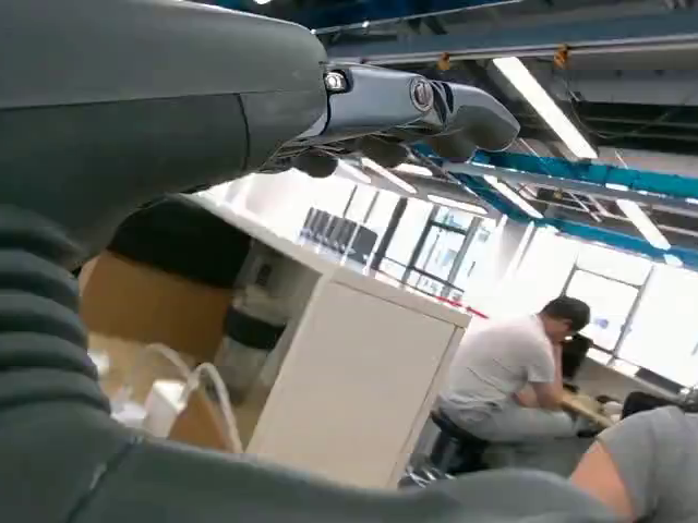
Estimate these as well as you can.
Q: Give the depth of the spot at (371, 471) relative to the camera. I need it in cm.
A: Roughly 48.3 cm
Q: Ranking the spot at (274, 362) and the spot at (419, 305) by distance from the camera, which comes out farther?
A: The spot at (274, 362)
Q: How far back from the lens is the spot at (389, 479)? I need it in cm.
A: Roughly 49.7 cm
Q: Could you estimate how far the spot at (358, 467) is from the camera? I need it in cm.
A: Roughly 47.5 cm
